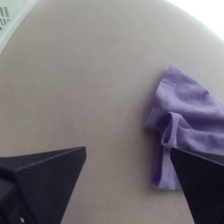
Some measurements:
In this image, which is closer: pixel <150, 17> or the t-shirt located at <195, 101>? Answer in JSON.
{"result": "t-shirt located at <195, 101>"}

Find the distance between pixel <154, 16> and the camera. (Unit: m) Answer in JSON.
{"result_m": 0.218}

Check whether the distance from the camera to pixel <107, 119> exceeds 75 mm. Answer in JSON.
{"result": true}

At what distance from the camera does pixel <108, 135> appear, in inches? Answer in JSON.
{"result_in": 6.6}

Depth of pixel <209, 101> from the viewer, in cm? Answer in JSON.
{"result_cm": 17.6}

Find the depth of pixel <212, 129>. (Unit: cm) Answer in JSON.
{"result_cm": 17.2}

